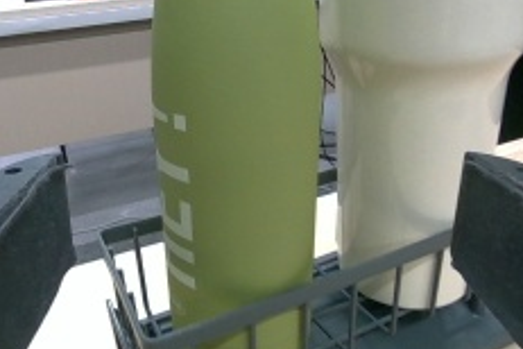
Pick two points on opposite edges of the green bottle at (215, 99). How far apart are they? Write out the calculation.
Actual span ≈ 6.5 cm
Endpoints: (152, 99), (320, 99)
Apparent span = 320 - 152 = 168 px
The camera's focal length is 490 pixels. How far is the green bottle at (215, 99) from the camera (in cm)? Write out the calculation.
Distance = focal length × actual span / apparent span = 490 × 6.5 / 168 = 19.0 cm
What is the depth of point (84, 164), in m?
2.208
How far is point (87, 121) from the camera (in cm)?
154.1
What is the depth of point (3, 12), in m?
1.337
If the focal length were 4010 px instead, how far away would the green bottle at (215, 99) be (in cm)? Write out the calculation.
Distance = focal length × actual span / apparent span = 4010 × 6.5 / 168 = 155.1 cm
